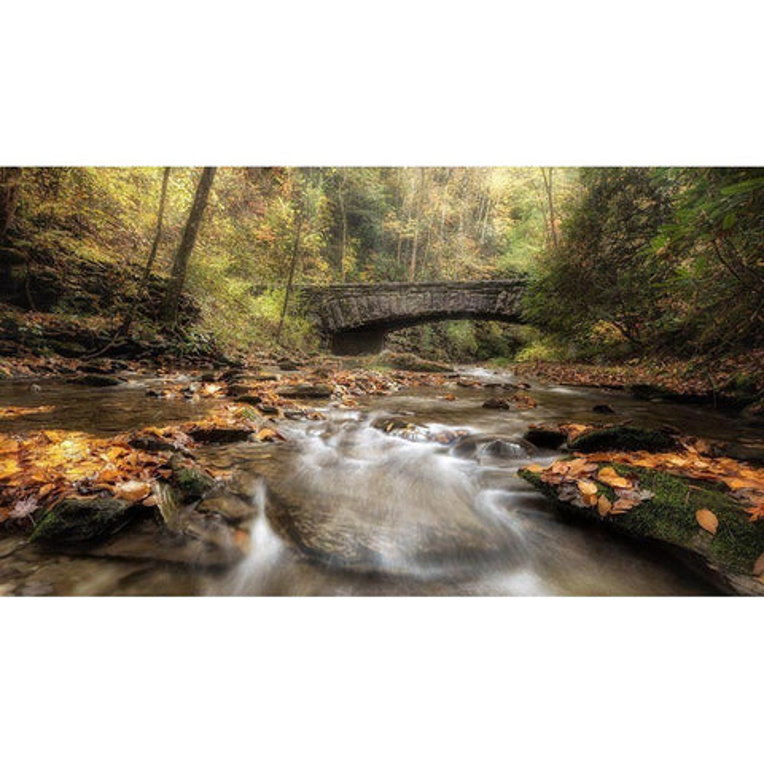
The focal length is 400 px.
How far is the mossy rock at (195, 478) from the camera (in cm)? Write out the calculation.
Edge pixels: (170, 478), (214, 478)
Actual span ~ 18.2 cm
Apparent span = 214 - 170 = 44 px
Distance = focal length * actual span / apparent span = 400 * 18.2 / 44 = 165.5 cm
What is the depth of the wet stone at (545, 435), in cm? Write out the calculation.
Edge pixels: (523, 434), (567, 439)
Actual span ~ 27.7 cm
Apparent span = sqrt((567 - 523)**2 + (439 - 434)**2) = 44 px
Distance = focal length * actual span / apparent span = 400 * 27.7 / 44 = 251.8 cm
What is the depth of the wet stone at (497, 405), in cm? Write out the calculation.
Edge pixels: (482, 404), (509, 406)
Actual span ~ 27.6 cm
Apparent span = sqrt((509 - 482)**2 + (406 - 404)**2) = 27 px
Distance = focal length * actual span / apparent span = 400 * 27.6 / 27 = 408.9 cm
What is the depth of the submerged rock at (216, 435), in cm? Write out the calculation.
Edge pixels: (187, 434), (253, 434)
Actual span ~ 38.5 cm
Apparent span = 253 - 187 = 66 px
Distance = focal length * actual span / apparent span = 400 * 38.5 / 66 = 233.3 cm
